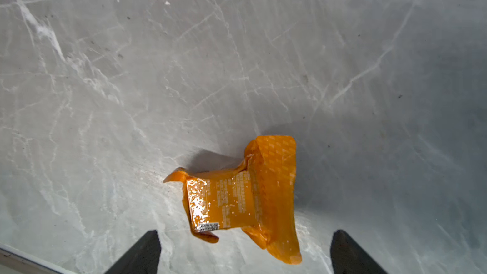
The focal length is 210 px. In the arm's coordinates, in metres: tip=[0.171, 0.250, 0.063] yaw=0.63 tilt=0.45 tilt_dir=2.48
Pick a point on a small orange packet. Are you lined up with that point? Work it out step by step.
Small orange packet: at (244, 196)
Where the gripper would land: (249, 208)
Gap right in the image ≈ -0.003 m
Gap up in the image ≈ 0.006 m
Image right, in the arm's axes = (cos(yaw), sin(yaw)) = (cos(0.63), sin(0.63)) = (0.808, 0.589)
Image up, in the arm's axes = (-sin(yaw), cos(yaw)) = (-0.589, 0.808)
Move = gap right * image right + gap up * image up = -0.003 * (0.808, 0.589) + 0.006 * (-0.589, 0.808) = (-0.006, 0.003) m
Goal = tip + move = (0.171, 0.250) + (-0.006, 0.003) = (0.165, 0.253) m
Distance to move = sqrt((-0.006)^2 + 0.003^2) = 0.007 m
Lined up (within 0.02 m)? 0.007 < 0.02, so yes
